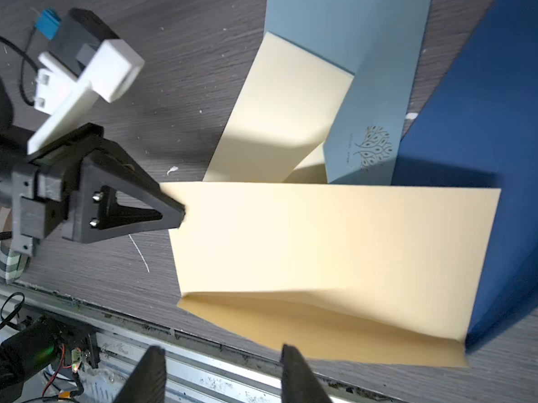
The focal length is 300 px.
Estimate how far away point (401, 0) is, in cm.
19.2
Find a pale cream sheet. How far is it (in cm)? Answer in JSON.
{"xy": [285, 115], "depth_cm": 24.3}
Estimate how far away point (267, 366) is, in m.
0.304
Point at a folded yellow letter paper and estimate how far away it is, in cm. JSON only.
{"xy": [327, 251], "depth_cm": 21.3}
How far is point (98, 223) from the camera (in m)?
0.224
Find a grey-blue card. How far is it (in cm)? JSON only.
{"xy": [351, 15], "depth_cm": 20.8}
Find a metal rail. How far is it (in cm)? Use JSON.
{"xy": [233, 379], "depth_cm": 32.4}
